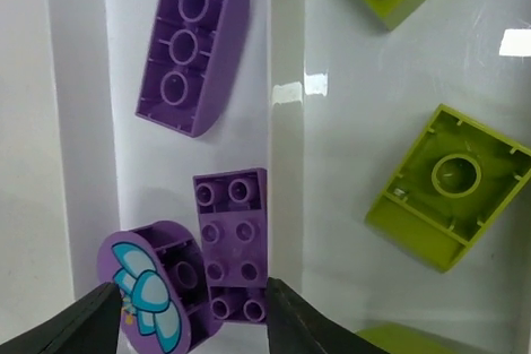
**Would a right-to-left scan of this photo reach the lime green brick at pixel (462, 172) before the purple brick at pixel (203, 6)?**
Yes.

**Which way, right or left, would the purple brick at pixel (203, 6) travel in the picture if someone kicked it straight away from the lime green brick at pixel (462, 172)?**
Left.

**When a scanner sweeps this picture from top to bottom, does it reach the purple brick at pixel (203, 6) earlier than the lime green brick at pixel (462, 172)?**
Yes.

